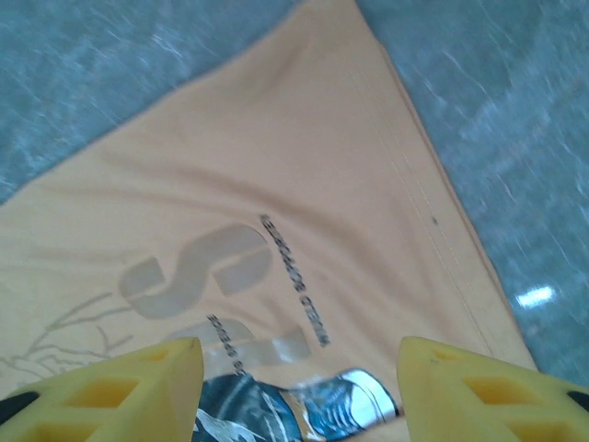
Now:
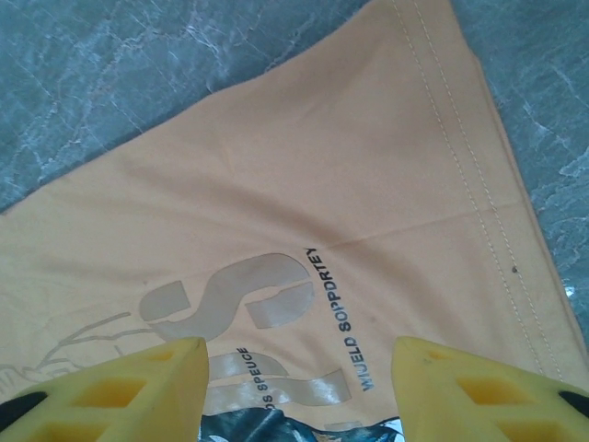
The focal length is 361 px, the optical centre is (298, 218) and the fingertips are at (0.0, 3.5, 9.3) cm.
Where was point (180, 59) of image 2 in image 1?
[150, 64]
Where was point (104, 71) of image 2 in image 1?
[86, 78]
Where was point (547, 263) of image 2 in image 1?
[460, 215]
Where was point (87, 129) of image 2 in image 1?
[72, 128]
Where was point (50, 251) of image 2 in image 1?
[38, 241]
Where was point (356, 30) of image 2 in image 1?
[287, 31]
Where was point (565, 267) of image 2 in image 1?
[476, 216]
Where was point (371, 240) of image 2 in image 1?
[315, 206]
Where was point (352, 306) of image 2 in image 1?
[305, 267]
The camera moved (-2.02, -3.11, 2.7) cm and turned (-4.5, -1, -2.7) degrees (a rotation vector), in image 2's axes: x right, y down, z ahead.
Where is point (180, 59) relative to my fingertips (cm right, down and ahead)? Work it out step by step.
In image 1: (150, 64)
Lens distortion: small
Without the rotation = (150, 64) rotated by (4.5, 1, 2.7) degrees = (160, 23)
Parallax in y = 23 - 59 = -36 px
Pixels from centre = 23 - 218 = -195 px
Depth = (focal length * move down - pixels from centre * move ahead) / parallax = (361 * (-3.11) - (-195) * 2.7) / (-36) = (-1122.71 - (-526.5)) / (-36) = -596.21 / (-36) = 16.6 cm
Right of the camera = (x - centre x) * depth / focal length = (180 - 298) * 16.6 / 361 = -5.4 cm
Down from the camera = (y - centre y) * depth / focal length = (59 - 218) * 16.6 / 361 = -7.3 cm
Offset = (right, down, depth) - fingertips = (-5.4, -7.3, 16.6) - (0.0, 3.5, 9.3) = (-5.4, -10.8, 7.3) cm
Between the fingers? no
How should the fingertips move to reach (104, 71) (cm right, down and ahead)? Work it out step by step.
In image 1: (86, 78)
Lens distortion: small
Without the rotation = (86, 78) rotated by (4.5, 1, 2.7) degrees = (95, 36)
Parallax in y = 36 - 71 = -35 px
Pixels from centre = 36 - 218 = -182 px
Depth = (focal length * move down - pixels from centre * move ahead) / parallax = (361 * (-3.11) - (-182) * 2.7) / (-35) = (-1122.71 - (-491.4)) / (-35) = -631.31 / (-35) = 18.0 cm
Right of the camera = (x - centre x) * depth / focal length = (104 - 298) * 18.0 / 361 = -9.7 cm
Down from the camera = (y - centre y) * depth / focal length = (71 - 218) * 18.0 / 361 = -7.3 cm
Offset = (right, down, depth) - fingertips = (-9.7, -7.3, 18.0) - (0.0, 3.5, 9.3) = (-9.7, -10.8, 8.7) cm
Between the fingers? no
